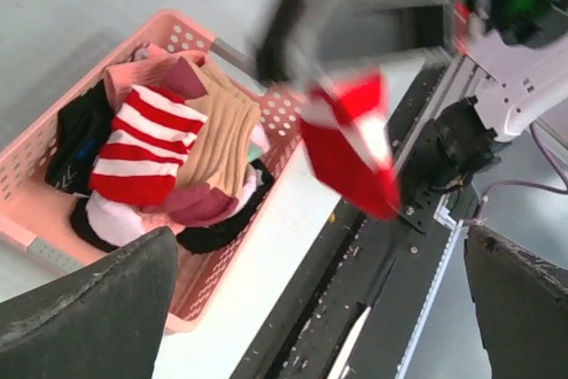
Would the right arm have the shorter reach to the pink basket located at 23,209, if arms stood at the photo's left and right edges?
no
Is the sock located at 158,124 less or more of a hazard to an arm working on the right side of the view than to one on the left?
less
